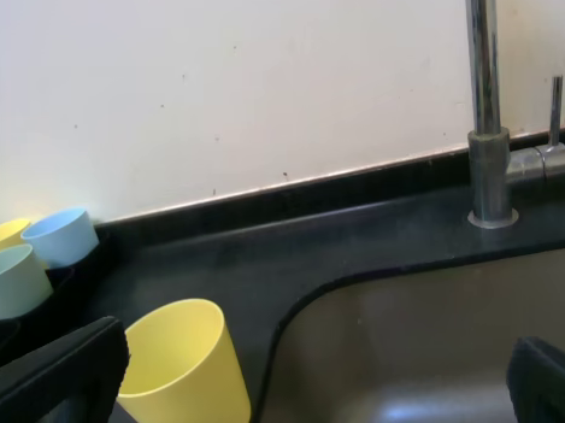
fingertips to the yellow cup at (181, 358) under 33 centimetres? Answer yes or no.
yes
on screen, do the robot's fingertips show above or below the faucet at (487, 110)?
below
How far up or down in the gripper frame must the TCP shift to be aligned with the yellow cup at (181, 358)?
down: 14.0 centimetres
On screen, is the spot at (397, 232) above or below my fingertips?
above
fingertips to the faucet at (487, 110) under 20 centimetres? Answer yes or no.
no
